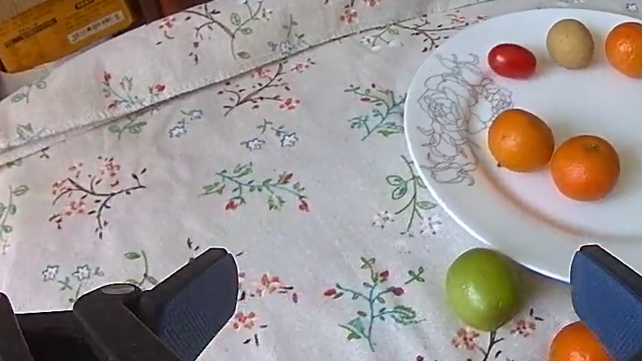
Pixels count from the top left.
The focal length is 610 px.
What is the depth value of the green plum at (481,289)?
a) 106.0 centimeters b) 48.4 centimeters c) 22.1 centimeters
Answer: c
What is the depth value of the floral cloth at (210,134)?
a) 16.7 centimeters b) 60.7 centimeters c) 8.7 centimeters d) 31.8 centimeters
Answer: d
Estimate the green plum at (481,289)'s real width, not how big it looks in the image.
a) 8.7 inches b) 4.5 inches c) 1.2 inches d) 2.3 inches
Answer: c
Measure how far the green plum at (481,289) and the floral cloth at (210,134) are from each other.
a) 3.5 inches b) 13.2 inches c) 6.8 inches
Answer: c
